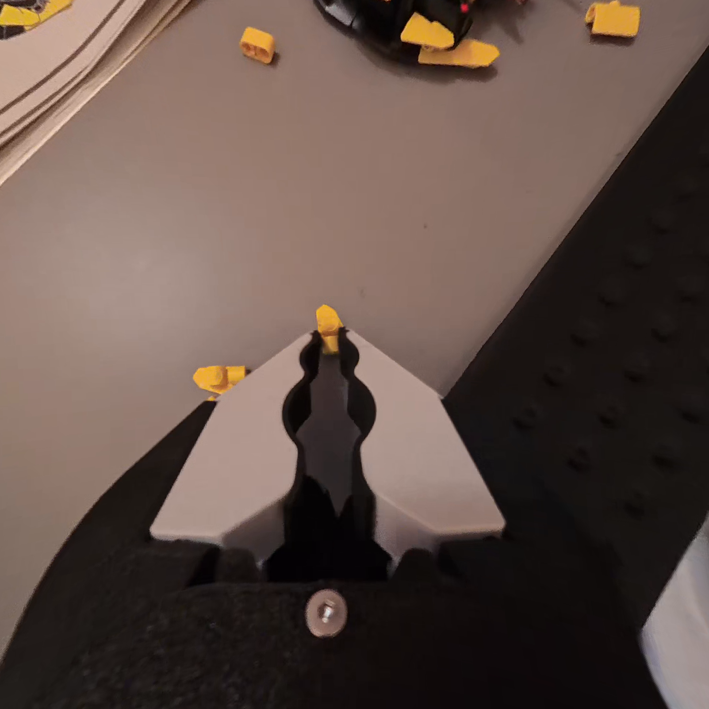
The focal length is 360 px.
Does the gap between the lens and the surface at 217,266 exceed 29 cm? no
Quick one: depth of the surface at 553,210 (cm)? 18.2 cm
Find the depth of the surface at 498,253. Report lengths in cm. 17.5 cm
